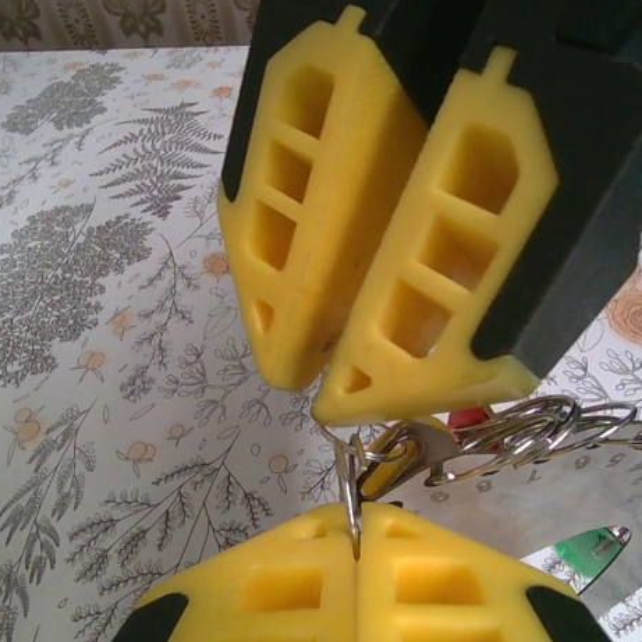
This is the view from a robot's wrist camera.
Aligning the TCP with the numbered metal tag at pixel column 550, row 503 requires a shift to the right.
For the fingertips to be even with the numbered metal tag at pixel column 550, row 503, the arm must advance 0.9 in.
